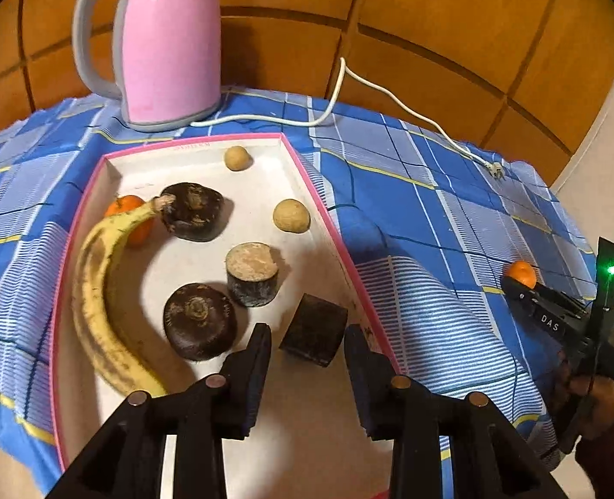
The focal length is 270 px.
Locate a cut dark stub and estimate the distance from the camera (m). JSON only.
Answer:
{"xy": [252, 272], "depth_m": 0.151}

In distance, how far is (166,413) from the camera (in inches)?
2.44

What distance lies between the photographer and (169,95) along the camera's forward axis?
0.248 m

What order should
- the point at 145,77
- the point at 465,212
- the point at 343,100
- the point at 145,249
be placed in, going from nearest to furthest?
the point at 145,249 → the point at 145,77 → the point at 465,212 → the point at 343,100

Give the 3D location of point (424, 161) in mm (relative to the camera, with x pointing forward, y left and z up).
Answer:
(368, -183, 139)

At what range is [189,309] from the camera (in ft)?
0.428

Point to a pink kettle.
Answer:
[166, 42]

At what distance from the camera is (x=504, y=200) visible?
0.381 m

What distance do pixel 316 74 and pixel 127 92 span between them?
32.6 centimetres

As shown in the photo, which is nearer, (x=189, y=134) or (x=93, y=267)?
(x=93, y=267)

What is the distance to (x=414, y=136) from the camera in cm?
41.1

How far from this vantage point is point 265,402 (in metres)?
0.129

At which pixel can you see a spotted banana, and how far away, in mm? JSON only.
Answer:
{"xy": [93, 297], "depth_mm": 112}

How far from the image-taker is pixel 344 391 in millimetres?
141

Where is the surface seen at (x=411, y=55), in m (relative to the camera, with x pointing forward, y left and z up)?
(0.369, -0.195, 0.366)

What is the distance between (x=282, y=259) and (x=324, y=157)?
0.151 meters

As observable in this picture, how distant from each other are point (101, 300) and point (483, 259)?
35.4 centimetres

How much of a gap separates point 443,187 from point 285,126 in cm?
23.5

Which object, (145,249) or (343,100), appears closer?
(145,249)

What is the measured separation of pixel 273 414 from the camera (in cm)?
12.5

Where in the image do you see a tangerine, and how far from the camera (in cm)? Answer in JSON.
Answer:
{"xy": [139, 233], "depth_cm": 16.0}
